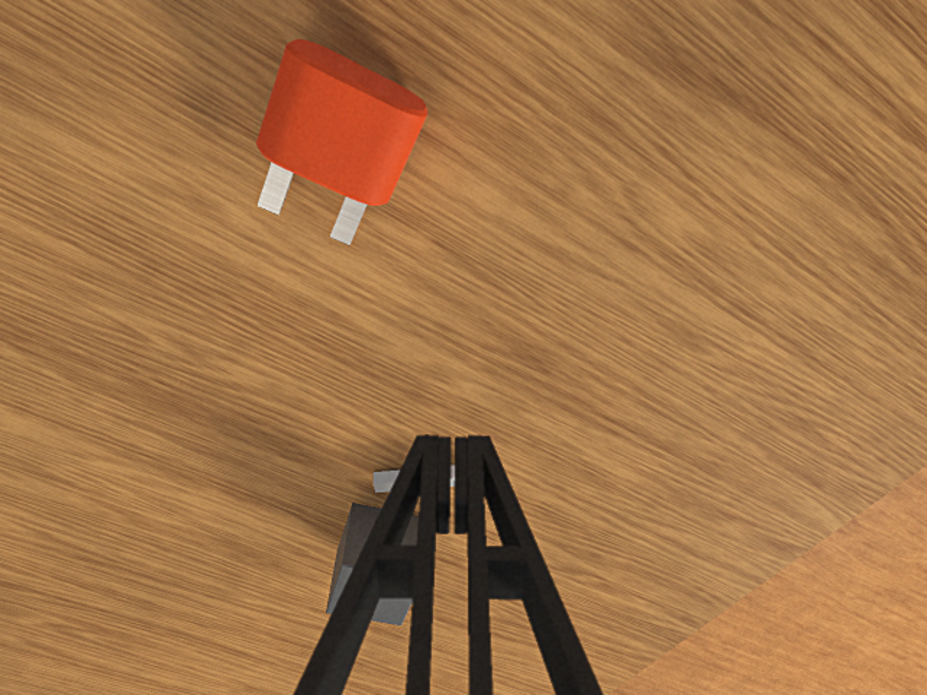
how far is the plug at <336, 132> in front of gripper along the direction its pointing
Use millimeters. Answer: 72 mm
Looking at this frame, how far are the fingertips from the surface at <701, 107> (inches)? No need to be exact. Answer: 5 in
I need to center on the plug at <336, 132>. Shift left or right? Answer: left
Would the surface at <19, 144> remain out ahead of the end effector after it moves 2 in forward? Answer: yes
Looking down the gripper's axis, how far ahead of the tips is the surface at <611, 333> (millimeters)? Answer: 97 mm
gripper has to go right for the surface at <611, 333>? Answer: yes
